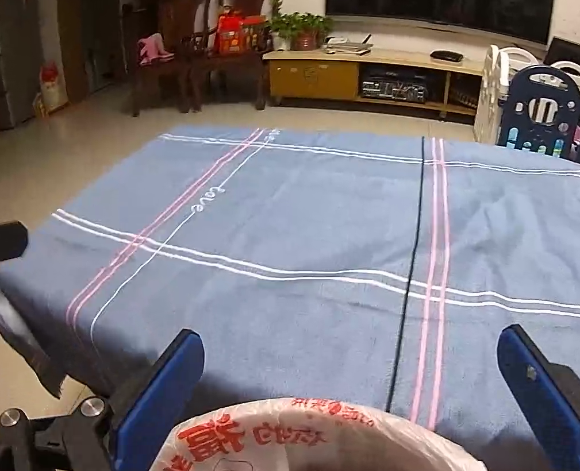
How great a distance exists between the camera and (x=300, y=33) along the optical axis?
2.17 m

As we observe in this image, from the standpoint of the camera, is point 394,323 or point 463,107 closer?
point 394,323

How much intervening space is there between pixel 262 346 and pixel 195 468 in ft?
0.38

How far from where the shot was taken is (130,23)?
12.307 feet

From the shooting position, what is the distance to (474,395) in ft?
0.73

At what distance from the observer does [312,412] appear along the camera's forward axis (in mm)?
225

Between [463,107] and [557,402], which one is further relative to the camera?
[463,107]

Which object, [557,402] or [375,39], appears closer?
[557,402]

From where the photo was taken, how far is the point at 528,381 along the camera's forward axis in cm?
7.6

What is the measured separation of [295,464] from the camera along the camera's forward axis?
0.24 metres

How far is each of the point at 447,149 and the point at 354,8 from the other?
2208 millimetres

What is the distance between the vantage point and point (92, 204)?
514mm

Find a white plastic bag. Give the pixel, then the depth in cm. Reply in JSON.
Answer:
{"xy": [358, 437], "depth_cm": 21.8}

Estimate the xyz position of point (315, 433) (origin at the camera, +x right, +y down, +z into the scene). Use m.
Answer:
(0.013, 0.143, 0.227)

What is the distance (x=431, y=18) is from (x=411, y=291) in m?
2.48

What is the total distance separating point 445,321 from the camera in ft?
0.94

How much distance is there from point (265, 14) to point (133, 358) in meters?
2.85

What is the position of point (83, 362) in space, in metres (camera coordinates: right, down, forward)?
(-0.249, 0.146, 0.345)
